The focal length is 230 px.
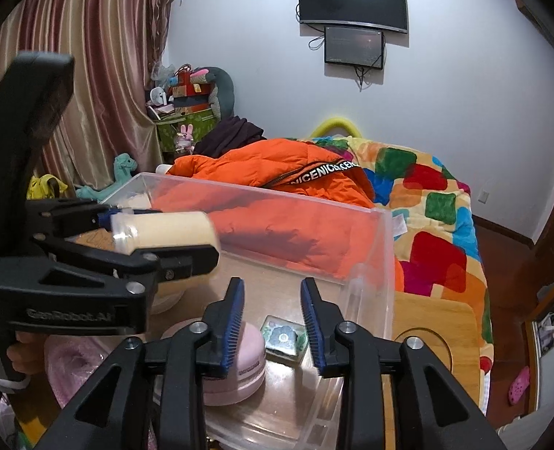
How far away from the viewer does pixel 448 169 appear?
1.300 metres

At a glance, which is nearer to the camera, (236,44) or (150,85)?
(236,44)

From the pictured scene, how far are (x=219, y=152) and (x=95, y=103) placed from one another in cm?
132.2

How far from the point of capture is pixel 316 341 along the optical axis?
73 millimetres

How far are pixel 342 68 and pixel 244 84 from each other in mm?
782

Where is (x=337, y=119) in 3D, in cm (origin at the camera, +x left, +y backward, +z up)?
(-44.0, -146.2, 76.0)

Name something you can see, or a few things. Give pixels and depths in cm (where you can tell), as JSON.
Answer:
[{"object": "clear plastic bin", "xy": [380, 219]}, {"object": "small green-and-silver box", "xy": [285, 337], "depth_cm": 13.6}, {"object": "wooden table", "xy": [438, 333], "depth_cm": 14.8}, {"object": "colourful quilt", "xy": [434, 219], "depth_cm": 48.9}, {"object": "pink round container", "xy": [238, 367], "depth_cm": 9.1}]

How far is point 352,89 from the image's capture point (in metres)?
1.304

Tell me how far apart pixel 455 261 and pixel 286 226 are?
45.2 cm

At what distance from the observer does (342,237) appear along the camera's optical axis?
172 mm

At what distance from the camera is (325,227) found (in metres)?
0.173

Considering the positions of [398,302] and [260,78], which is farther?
[260,78]

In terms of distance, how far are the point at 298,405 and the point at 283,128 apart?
5.885 ft

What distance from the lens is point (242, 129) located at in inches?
39.33

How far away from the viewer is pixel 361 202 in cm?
34.2

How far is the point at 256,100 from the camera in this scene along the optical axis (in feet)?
5.266

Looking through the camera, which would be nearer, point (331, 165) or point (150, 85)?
point (331, 165)

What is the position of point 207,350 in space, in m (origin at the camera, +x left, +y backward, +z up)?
(0.023, -0.064, -0.041)
